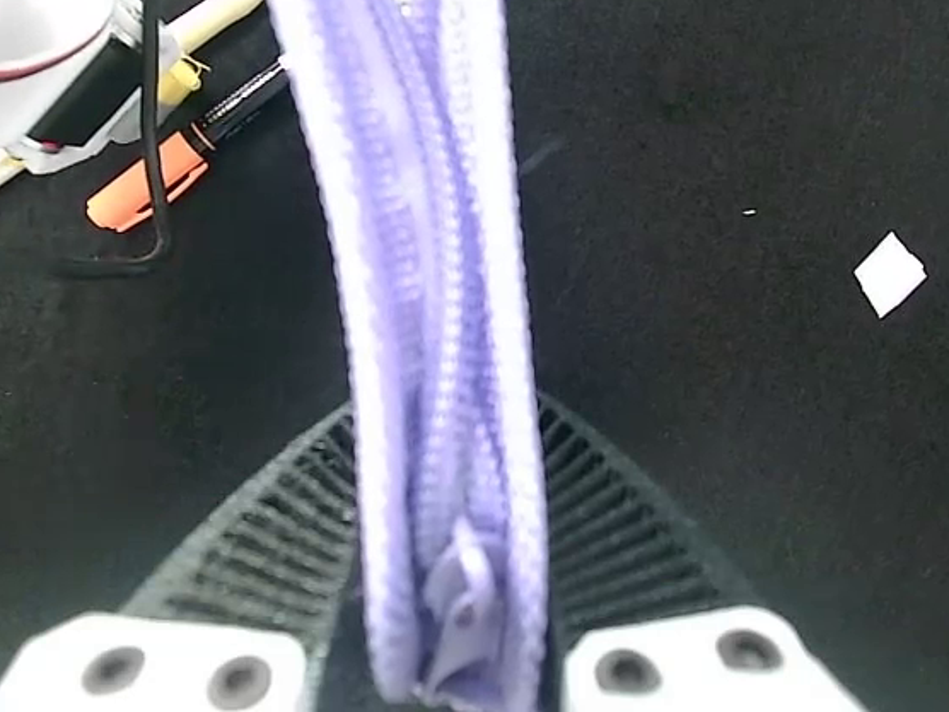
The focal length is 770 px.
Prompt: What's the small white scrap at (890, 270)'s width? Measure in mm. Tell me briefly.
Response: Approximately 23 millimetres.

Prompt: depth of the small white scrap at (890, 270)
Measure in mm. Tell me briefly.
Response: Its depth is about 275 millimetres.

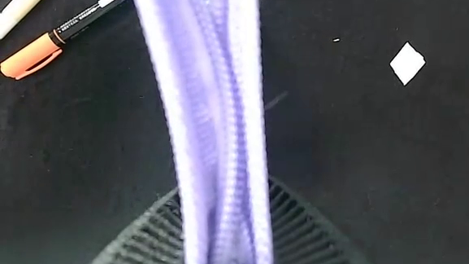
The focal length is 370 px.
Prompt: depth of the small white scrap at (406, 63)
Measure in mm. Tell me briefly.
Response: Its depth is about 273 millimetres.

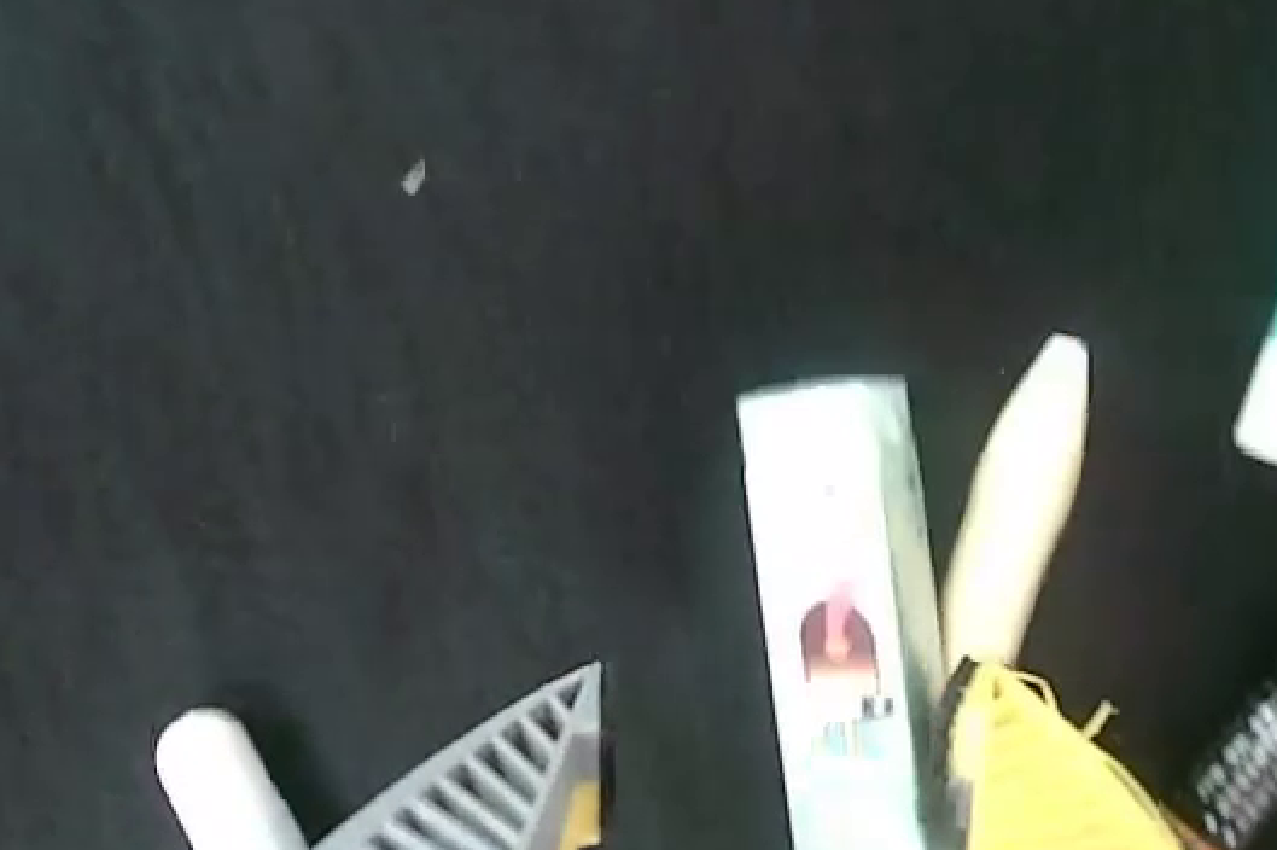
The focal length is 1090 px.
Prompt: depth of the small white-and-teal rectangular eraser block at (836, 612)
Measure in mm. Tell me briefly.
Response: Its depth is about 131 millimetres.

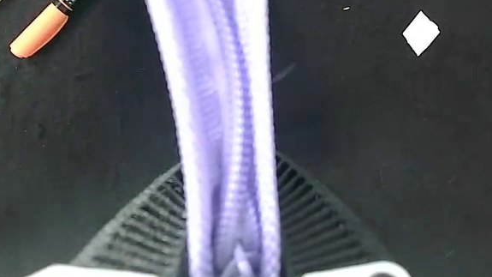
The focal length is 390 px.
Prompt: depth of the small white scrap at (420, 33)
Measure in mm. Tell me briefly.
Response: Its depth is about 273 millimetres.

